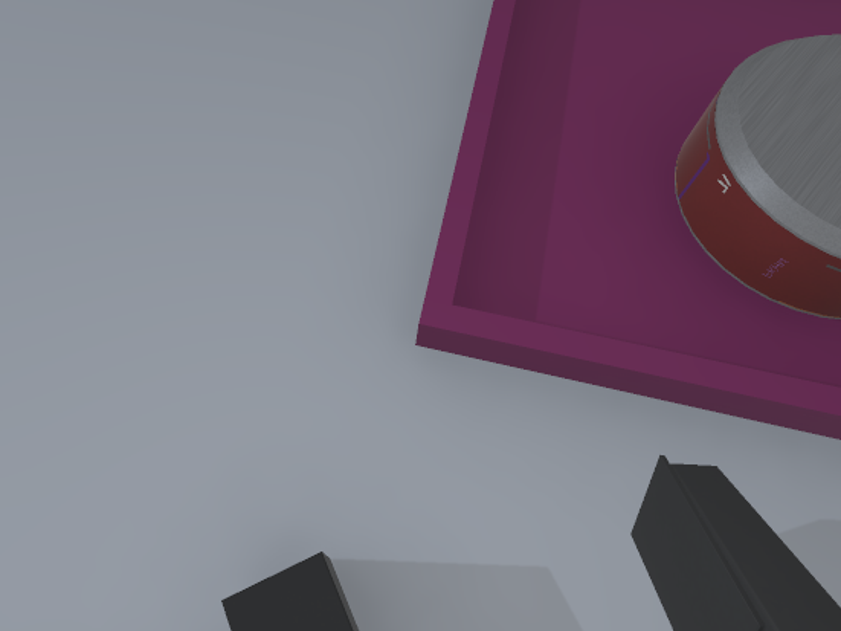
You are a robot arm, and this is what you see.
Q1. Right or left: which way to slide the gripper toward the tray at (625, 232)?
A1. Looks like right.

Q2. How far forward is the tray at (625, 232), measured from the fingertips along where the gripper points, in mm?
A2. The tray at (625, 232): 118 mm.

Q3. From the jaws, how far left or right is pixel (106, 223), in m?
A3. Just about 0.080 m to the left.

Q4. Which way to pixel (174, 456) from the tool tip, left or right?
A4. left

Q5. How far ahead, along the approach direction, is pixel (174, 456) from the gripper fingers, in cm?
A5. Pixel (174, 456) is 6.0 cm ahead.

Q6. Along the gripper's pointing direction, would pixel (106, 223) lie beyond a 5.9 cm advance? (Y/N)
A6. Y

